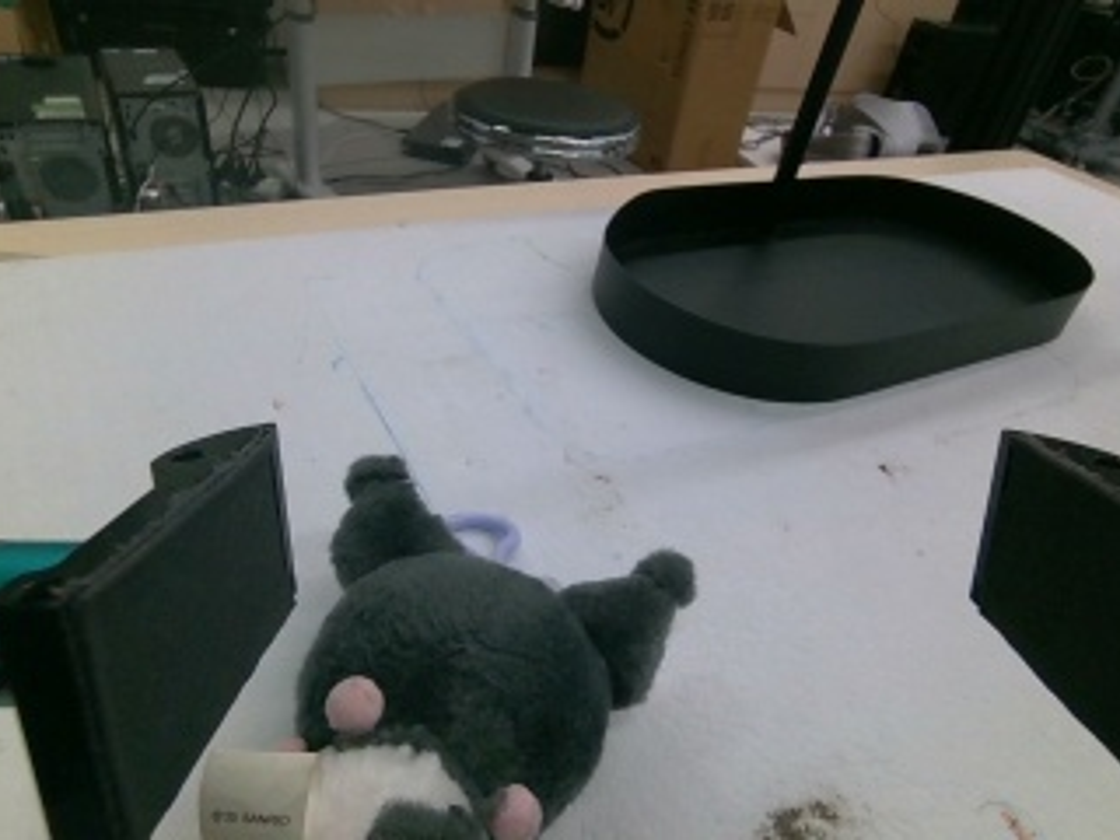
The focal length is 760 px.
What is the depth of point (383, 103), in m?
2.231
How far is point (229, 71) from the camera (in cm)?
210.3
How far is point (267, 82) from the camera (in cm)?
215.3
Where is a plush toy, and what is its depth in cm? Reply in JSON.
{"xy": [470, 666], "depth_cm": 14.6}
